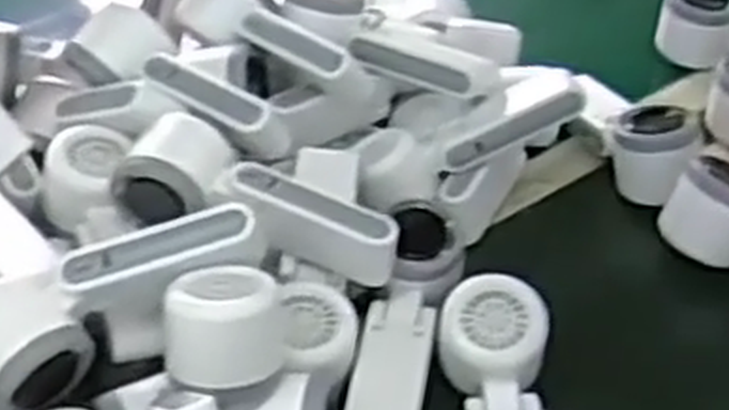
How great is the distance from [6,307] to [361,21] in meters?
0.34

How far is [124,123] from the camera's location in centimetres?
71.2

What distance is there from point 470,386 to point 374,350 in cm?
5.9

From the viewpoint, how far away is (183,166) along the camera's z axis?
69.2 centimetres

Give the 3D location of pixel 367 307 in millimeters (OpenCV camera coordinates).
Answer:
(2, 59, 696)

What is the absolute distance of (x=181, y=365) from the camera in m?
0.60

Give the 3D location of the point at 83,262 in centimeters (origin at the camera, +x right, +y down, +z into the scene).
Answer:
(-14.1, 2.9, 61.0)

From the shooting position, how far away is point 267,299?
598mm

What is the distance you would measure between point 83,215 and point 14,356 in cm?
14.5

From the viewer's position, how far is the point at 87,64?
0.76 metres

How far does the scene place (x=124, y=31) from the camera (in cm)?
77.6

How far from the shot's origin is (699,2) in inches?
35.72

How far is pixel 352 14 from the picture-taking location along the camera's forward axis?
83.1cm

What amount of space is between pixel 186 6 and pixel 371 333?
28.2 centimetres

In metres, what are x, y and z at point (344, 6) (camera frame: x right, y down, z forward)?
(-0.014, -0.140, 0.834)

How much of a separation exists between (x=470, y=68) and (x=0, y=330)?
0.34 m

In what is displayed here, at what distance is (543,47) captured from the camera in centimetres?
118.7

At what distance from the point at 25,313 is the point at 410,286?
21.8cm
